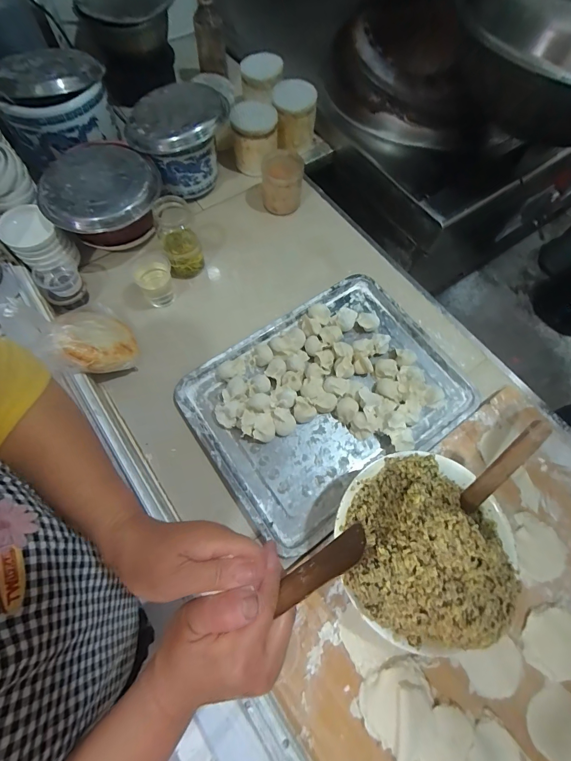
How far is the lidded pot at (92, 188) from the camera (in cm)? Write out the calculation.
Endpoints: (37, 189), (162, 189)
True size: about 23.2 cm
Apparent size = 162 - 37 = 125 px
Focal length: about 350 px
Depth = focal length * true size / apparent size = 350 * 23.2 / 125 = 65.0 cm
